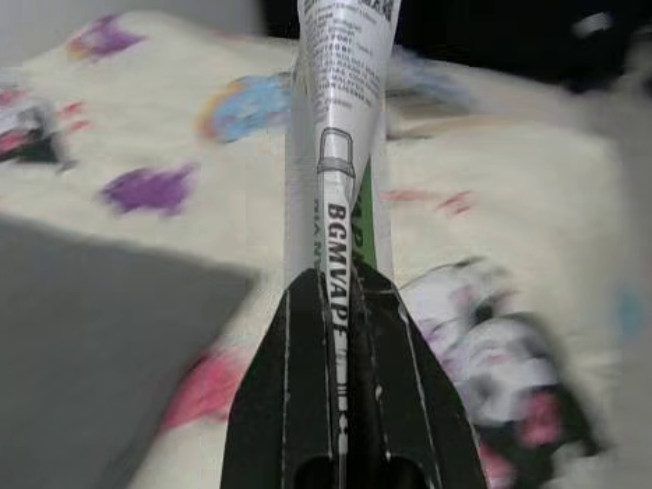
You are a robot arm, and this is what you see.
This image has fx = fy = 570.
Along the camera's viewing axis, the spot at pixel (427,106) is 28.9 in out.
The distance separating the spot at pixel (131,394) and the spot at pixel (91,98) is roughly 21.9 in.
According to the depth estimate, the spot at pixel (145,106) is 30.4 in from the camera.
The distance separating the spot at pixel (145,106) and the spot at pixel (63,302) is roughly 17.2 in.
